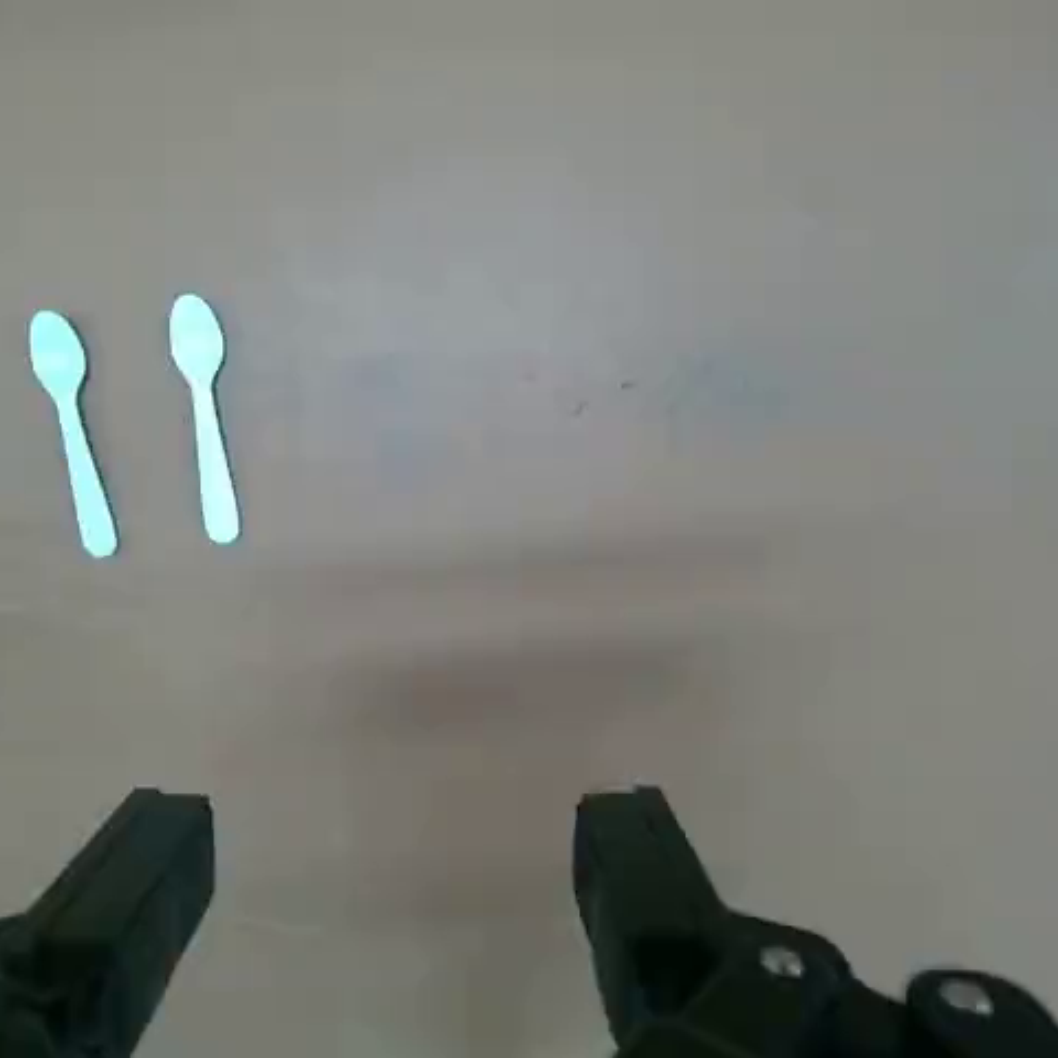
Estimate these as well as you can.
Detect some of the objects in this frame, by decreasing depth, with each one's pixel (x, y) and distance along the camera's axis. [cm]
- light blue spoon: [197, 342]; 53.9 cm
- light blue spoon: [58, 358]; 53.6 cm

